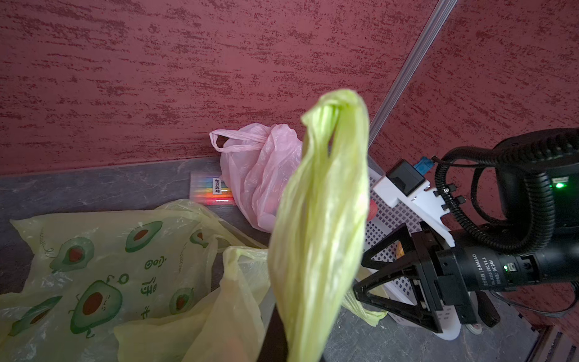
Of the surface at (526, 94) and the surface at (90, 24), the one sitting further away is the surface at (526, 94).
The surface at (443, 138) and the surface at (520, 121) sit about 7.0 inches from each other.
The camera sees the surface at (172, 238) at a depth of 15.1 inches.
Measured from the camera, the farther of the surface at (520, 121) and the surface at (443, 138) is the surface at (443, 138).
The camera is separated from the surface at (44, 198) by 15.9 inches.
The distance between the lens and the surface at (72, 139) is 17.4 inches.
